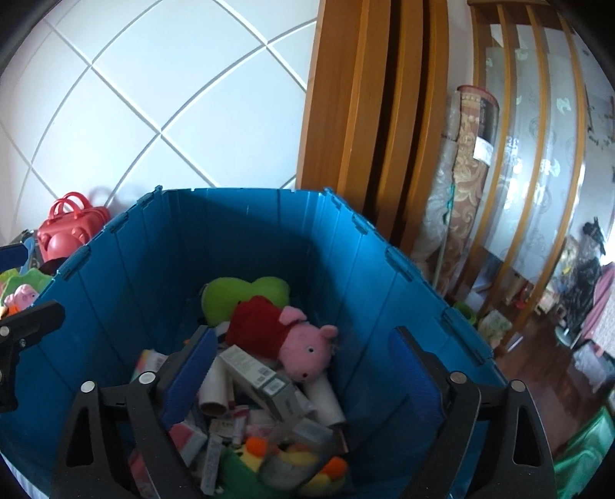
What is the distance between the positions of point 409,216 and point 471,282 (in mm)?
691

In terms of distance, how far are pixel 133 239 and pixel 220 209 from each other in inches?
8.96

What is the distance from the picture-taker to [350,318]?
0.35 m

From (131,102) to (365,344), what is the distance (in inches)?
33.66

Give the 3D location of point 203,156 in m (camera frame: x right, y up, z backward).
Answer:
(-0.301, 0.322, -0.624)

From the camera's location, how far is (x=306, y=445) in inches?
9.82

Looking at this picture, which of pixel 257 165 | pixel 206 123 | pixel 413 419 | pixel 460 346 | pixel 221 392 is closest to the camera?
pixel 460 346

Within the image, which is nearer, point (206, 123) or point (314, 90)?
point (314, 90)

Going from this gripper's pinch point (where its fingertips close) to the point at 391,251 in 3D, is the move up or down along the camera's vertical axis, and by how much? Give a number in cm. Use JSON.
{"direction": "up", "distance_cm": 5.0}

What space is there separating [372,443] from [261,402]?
0.17m

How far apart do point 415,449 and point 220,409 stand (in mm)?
277

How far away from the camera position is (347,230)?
39.0 cm

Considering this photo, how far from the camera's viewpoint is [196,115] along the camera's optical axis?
550 mm

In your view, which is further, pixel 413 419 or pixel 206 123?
pixel 206 123

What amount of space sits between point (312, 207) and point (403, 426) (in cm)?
47.3

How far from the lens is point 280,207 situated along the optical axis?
53.2 centimetres

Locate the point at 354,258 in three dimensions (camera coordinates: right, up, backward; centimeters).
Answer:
(7.8, 0.6, -35.4)

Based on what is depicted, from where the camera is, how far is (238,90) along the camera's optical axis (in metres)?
0.55

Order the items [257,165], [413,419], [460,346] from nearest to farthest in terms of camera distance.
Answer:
1. [460,346]
2. [413,419]
3. [257,165]

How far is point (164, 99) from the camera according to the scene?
485mm

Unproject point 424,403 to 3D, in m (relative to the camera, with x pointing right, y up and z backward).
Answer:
(0.045, -0.052, -0.067)

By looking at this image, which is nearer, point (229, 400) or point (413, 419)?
point (413, 419)

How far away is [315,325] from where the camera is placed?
50.0cm

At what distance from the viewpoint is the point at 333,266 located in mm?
436

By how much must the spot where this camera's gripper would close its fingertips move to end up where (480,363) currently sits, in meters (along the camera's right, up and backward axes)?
(0.136, -0.042, -0.004)

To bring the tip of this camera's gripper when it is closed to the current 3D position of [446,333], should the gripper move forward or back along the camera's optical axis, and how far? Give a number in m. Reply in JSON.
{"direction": "forward", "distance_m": 0.042}

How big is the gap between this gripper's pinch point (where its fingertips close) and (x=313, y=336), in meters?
0.27
